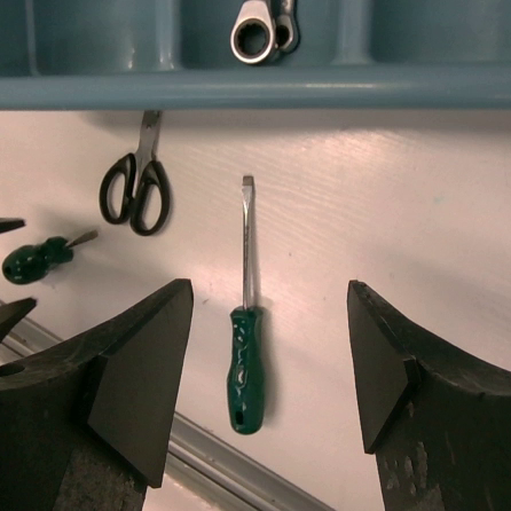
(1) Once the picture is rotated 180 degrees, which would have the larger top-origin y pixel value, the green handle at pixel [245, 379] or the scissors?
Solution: The scissors.
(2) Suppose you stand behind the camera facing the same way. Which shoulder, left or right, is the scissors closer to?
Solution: Left.
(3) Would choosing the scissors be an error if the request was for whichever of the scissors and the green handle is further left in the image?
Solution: No.
